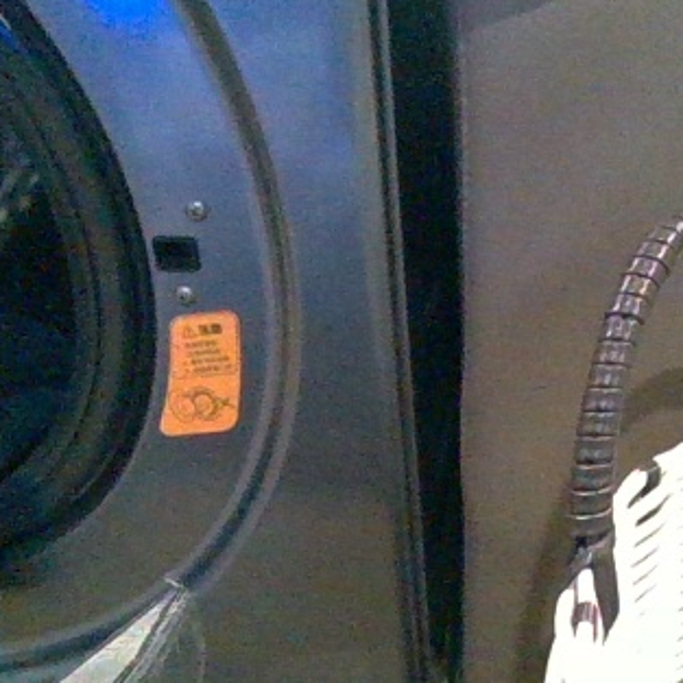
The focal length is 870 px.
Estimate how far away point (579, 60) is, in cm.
32.2
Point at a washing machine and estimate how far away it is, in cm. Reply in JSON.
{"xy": [84, 103], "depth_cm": 32.8}
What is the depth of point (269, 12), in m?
0.300
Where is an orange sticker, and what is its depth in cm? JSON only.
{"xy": [206, 354], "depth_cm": 37.6}
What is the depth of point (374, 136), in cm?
32.4
